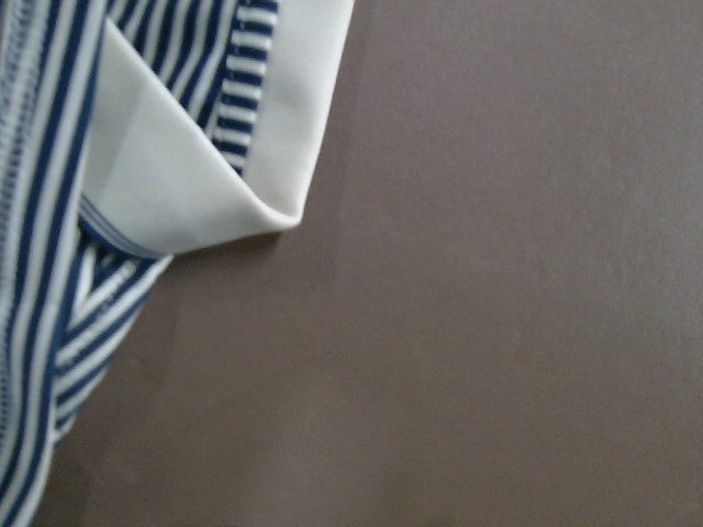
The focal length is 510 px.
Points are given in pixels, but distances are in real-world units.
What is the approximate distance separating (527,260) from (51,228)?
0.15m

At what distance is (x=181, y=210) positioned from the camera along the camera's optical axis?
136 mm

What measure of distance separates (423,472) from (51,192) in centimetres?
14.4

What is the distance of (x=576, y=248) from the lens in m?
0.18

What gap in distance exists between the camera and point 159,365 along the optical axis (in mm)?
156

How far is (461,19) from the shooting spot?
163mm

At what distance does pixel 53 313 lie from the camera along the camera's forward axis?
137 mm

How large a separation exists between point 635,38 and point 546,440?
0.476ft

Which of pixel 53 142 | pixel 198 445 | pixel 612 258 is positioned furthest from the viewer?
pixel 612 258

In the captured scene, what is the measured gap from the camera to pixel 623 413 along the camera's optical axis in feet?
0.62

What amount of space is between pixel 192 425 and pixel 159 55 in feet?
0.36

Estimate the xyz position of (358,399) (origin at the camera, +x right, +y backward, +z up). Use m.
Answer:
(0.002, -0.169, -0.046)

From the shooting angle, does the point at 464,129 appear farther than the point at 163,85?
Yes

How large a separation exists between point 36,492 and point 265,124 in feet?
0.40

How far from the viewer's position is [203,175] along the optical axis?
0.14 m

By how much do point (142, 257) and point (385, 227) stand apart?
0.242 feet

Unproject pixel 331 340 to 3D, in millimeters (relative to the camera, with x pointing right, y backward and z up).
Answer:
(-7, -166, -26)

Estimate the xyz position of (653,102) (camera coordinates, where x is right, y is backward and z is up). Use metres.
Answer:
(0.106, -0.179, 0.056)

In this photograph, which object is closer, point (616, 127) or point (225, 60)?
point (225, 60)

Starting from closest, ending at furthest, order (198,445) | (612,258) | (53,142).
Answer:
1. (53,142)
2. (198,445)
3. (612,258)

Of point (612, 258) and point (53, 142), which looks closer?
point (53, 142)

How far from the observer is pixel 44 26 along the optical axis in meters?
0.13

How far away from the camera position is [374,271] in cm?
16.6
